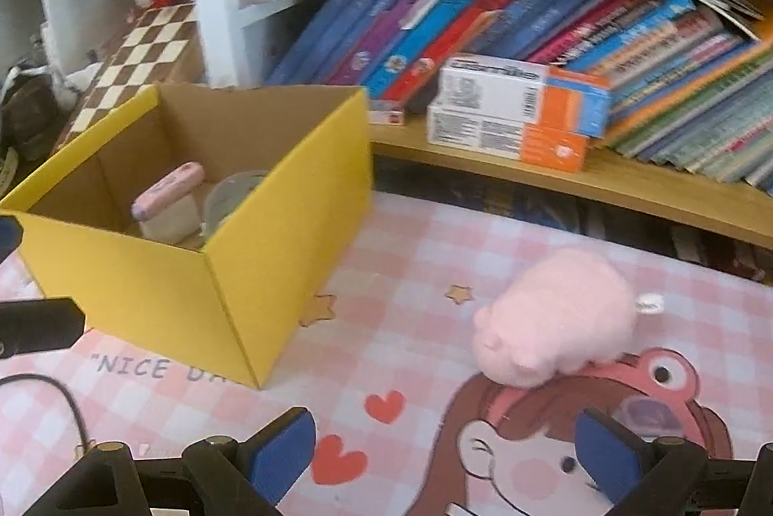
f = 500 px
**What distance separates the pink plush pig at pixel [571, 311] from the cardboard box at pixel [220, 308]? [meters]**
0.198

